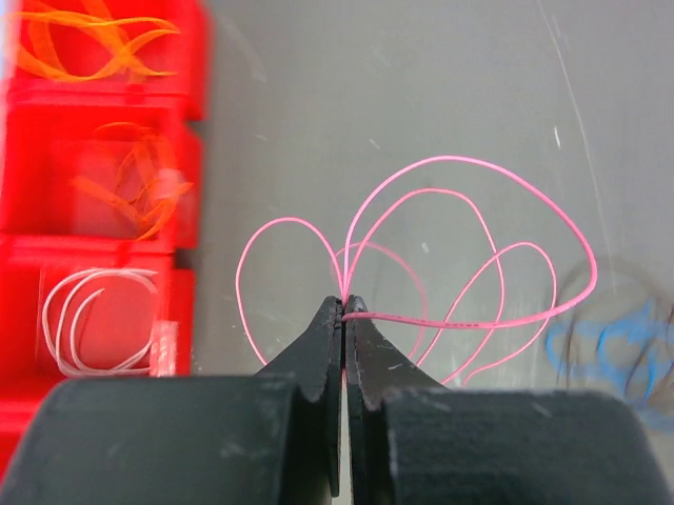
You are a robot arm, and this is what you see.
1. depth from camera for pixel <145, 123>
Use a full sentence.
Pixel <145, 123> appears at a camera distance of 33.7 centimetres.
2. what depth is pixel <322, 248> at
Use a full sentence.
Along the camera's viewing axis, pixel <322, 248> is 37.5 centimetres out.
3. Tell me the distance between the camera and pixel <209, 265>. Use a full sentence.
Seen from the camera, pixel <209, 265> lies at a depth of 37.7 centimetres.
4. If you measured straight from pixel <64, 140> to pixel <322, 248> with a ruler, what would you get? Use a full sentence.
As the crow flies, pixel <64, 140> to pixel <322, 248> is 26.4 centimetres.
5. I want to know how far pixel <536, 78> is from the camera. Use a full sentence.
Pixel <536, 78> is at a depth of 37.8 centimetres.
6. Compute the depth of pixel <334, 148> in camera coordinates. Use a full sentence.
By my estimate, pixel <334, 148> is 38.0 centimetres from the camera.
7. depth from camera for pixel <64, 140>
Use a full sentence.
Pixel <64, 140> has a depth from the camera of 38.3 centimetres.
